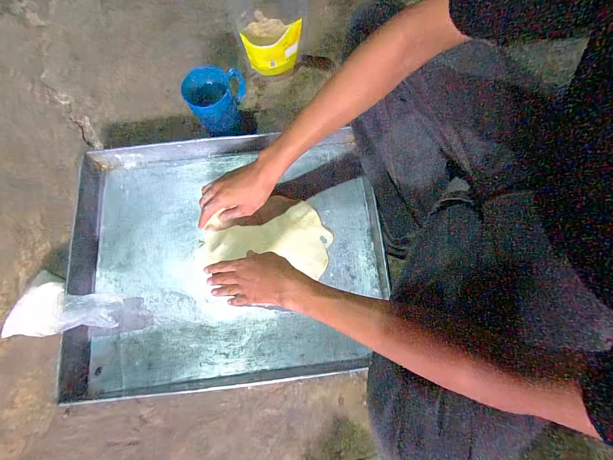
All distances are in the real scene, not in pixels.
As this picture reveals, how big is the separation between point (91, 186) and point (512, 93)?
681 mm

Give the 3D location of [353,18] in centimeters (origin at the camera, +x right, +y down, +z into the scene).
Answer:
(9.3, -42.2, 56.7)

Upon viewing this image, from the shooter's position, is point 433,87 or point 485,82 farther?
point 433,87

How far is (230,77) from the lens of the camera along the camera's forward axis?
1.683 ft

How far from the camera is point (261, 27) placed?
21.73 inches

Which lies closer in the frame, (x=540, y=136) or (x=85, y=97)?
(x=540, y=136)

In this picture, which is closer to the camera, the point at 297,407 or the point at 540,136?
the point at 540,136

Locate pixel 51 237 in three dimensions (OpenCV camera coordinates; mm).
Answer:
(-463, 14, 517)

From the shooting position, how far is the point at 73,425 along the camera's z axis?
430 millimetres

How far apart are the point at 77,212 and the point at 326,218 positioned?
449mm

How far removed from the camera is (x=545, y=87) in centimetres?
32.8

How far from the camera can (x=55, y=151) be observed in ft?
1.85

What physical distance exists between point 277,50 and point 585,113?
0.49 m

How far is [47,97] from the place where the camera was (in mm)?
575

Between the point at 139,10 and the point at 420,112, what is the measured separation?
0.67 meters

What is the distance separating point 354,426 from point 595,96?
524 mm

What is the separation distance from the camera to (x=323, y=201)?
54.4 centimetres

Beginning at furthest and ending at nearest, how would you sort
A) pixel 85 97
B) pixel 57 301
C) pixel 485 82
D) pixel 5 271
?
pixel 85 97
pixel 5 271
pixel 57 301
pixel 485 82

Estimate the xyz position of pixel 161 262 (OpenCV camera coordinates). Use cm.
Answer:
(-26.2, 5.9, 51.4)

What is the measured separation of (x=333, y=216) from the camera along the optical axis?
1.756ft

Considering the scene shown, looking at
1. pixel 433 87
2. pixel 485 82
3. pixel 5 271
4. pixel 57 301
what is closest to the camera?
pixel 485 82

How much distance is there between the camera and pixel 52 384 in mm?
443

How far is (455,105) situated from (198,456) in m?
0.62
